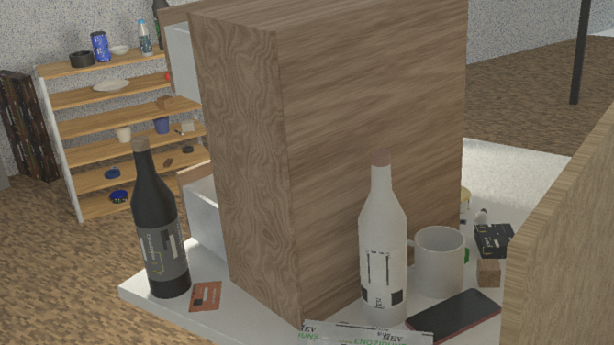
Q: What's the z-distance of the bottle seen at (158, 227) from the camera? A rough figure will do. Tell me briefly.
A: I'd say 108cm.
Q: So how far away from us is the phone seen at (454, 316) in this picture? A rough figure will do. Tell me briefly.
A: The depth is 103cm.
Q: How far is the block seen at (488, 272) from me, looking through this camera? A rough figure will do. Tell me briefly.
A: That's 109cm.
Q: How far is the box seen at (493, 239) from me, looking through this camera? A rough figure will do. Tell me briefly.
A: Somewhere near 118cm.
